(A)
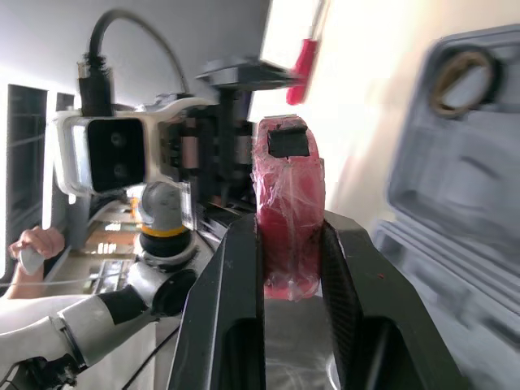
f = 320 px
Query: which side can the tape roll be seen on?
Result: right
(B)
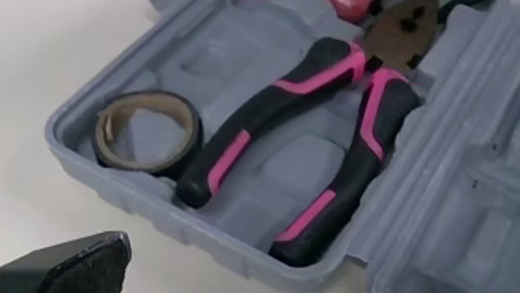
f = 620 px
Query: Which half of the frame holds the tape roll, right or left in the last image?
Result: left
